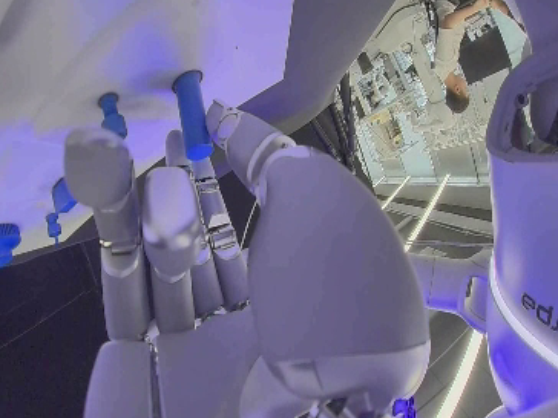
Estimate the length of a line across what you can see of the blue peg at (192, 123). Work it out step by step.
Real span ≈ 4.6 cm
Opposite edges: (185, 73), (198, 161)
Span in the image = √((198 − 185)² + (161 − 73)²) = 89 px
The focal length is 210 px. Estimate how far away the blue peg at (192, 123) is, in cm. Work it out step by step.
Distance from the camera = focal length × real span / span in the image = 210 × 4.6 / 89 = 10.9 cm
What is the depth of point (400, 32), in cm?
185.0
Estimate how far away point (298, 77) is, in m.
0.251
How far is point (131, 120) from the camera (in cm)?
12.2
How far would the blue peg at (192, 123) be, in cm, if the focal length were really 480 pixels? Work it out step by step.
Distance from the camera = focal length × real span / span in the image = 480 × 4.6 / 89 = 24.8 cm
